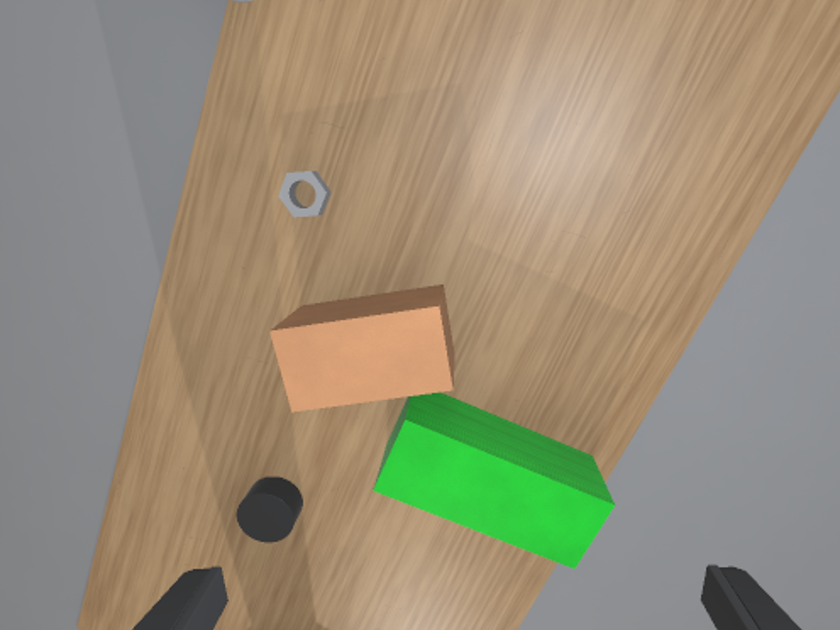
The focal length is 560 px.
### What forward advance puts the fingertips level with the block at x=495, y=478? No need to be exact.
23 cm

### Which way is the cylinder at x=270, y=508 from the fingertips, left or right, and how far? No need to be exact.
left: 14 cm

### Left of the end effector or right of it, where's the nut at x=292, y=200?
left

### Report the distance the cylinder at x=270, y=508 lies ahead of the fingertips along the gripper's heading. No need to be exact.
27 cm

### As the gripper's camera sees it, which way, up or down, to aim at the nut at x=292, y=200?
up

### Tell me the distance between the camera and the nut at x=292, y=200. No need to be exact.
34 cm

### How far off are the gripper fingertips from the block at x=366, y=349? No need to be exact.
24 cm

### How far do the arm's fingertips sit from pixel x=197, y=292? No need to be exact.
35 cm

